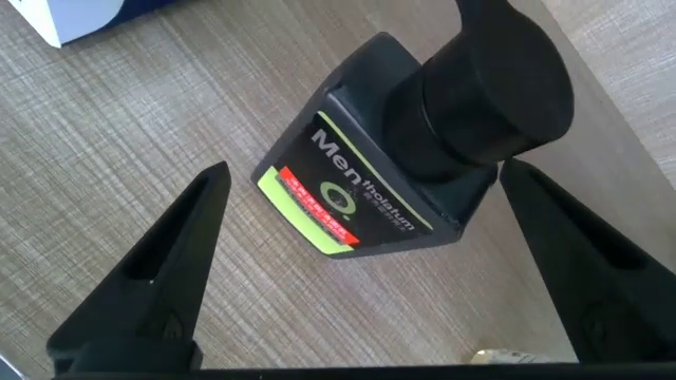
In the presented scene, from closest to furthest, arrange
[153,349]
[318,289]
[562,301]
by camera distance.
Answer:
[153,349] → [562,301] → [318,289]

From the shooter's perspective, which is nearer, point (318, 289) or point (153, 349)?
point (153, 349)

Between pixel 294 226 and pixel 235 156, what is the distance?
4.7 cm

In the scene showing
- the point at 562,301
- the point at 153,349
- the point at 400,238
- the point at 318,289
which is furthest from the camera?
the point at 318,289

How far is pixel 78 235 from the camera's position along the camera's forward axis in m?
0.141

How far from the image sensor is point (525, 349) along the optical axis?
0.221 metres

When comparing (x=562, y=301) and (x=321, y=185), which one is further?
(x=321, y=185)

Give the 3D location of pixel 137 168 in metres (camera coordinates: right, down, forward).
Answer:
(-0.091, -0.009, 0.157)

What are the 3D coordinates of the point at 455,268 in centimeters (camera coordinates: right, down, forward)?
(7.3, 4.9, 21.1)

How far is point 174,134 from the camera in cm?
16.7

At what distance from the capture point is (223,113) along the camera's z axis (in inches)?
7.06

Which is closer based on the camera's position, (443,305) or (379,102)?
(379,102)

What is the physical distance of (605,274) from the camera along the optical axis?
0.239 feet

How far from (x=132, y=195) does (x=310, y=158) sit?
8.8cm

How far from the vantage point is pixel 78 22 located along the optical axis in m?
0.145

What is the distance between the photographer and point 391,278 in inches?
7.59

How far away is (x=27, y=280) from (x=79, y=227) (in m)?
0.025

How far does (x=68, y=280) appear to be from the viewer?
13.6cm

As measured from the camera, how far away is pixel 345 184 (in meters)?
0.123

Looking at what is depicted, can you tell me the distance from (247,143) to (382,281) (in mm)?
105

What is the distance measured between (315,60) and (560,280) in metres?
0.170

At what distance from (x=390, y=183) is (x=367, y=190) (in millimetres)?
12

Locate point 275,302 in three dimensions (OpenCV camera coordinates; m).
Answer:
(-0.030, 0.054, 0.164)
